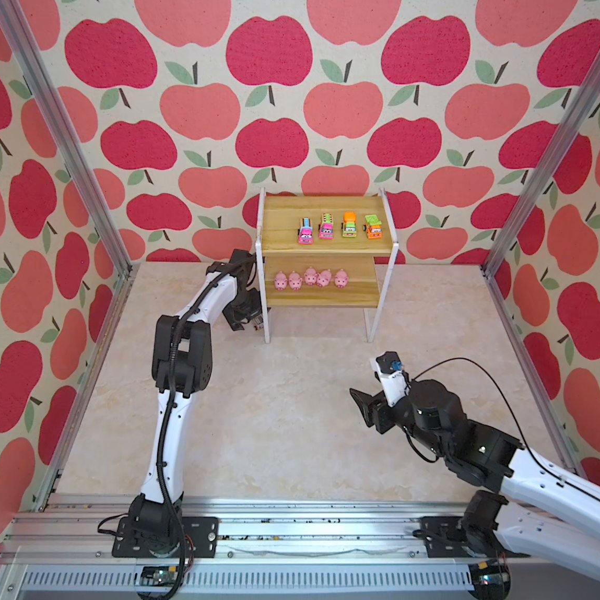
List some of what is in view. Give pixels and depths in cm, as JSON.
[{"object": "multicolour toy car", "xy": [373, 226], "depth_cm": 81.2}]
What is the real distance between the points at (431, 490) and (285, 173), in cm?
84.3
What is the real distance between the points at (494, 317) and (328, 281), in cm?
52.5
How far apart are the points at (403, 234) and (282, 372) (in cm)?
57.0
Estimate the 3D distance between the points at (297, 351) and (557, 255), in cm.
71.2
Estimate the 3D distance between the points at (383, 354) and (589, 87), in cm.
75.9
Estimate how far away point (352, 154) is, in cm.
99.9
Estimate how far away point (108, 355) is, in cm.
104.2
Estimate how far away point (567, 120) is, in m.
0.89
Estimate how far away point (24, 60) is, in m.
0.78
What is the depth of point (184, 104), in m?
0.90
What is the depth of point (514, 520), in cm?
62.3
